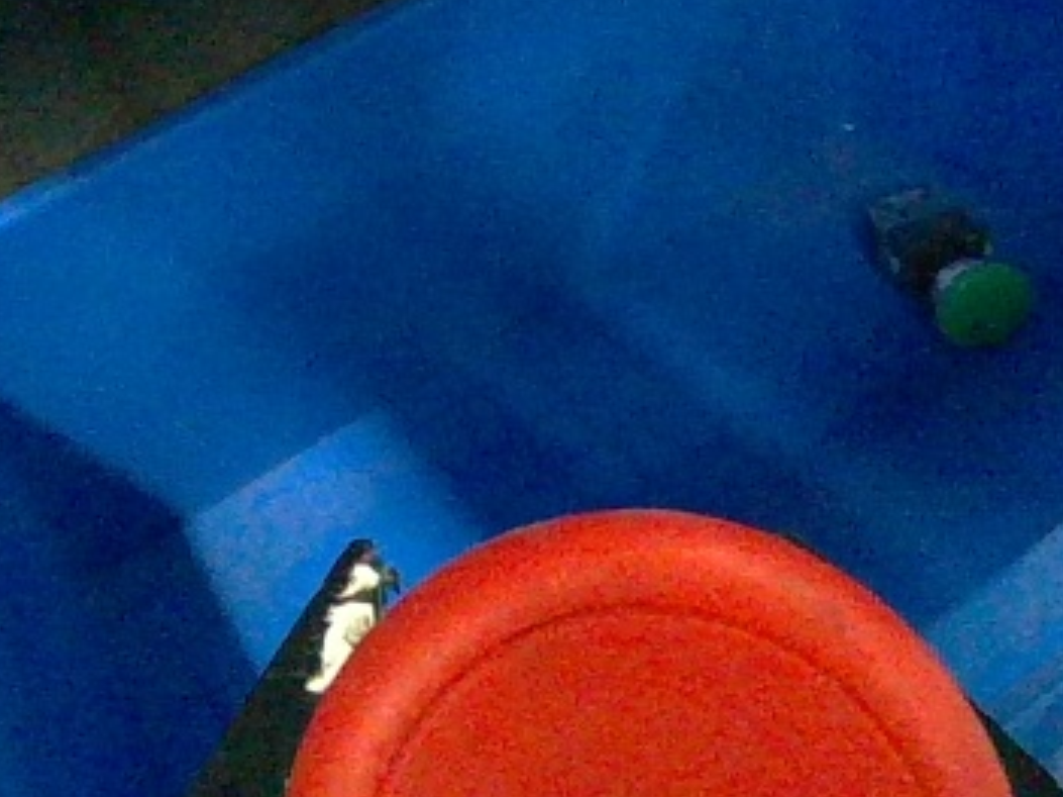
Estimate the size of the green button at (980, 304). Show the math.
True size ≈ 3.8 cm
Opposite edges: (934, 304), (1031, 304)
Size in the image = 1031 − 934 = 97 px
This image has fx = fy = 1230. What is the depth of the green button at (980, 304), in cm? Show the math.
Depth = focal length × true size ÷ size in the image = 1230 × 3.8 ÷ 97 = 48.2 cm
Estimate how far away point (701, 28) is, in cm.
53.8
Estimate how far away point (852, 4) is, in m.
0.563
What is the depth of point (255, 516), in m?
0.520
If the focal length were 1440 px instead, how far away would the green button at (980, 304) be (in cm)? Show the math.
Depth = focal length × true size ÷ size in the image = 1440 × 3.8 ÷ 97 = 56.4 cm
